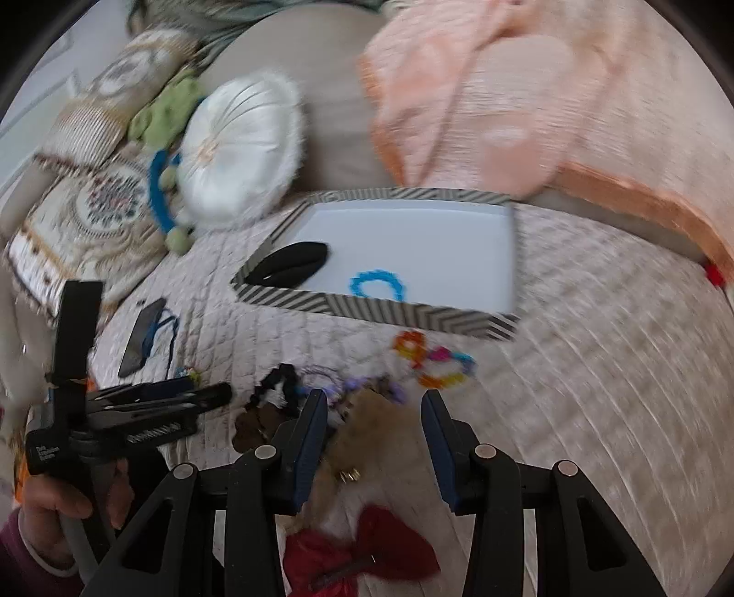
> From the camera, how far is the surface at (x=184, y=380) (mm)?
It's about 225mm away.
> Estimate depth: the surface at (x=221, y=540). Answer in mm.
166mm.
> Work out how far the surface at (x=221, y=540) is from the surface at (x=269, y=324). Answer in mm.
I'd say 237mm.
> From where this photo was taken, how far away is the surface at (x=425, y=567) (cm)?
12.1cm or so.
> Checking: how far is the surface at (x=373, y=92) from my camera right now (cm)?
It's roughly 37.6cm from the lens.
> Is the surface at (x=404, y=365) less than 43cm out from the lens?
Yes.
